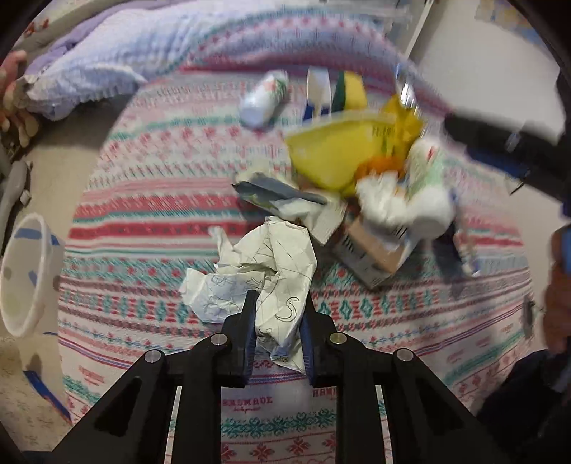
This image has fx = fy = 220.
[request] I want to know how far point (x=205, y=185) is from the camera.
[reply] In camera coordinates, point (x=205, y=185) has a depth of 20.0 cm.
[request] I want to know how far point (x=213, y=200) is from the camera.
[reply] In camera coordinates, point (x=213, y=200) has a depth of 19.4 cm.
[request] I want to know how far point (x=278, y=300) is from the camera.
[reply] In camera coordinates, point (x=278, y=300) has a depth of 10.4 cm.
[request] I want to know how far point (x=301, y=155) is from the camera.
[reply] In camera coordinates, point (x=301, y=155) has a depth of 17.2 cm.
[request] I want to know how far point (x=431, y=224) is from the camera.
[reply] In camera coordinates, point (x=431, y=224) has a depth of 12.8 cm.
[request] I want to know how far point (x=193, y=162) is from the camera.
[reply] In camera coordinates, point (x=193, y=162) has a depth of 21.0 cm.
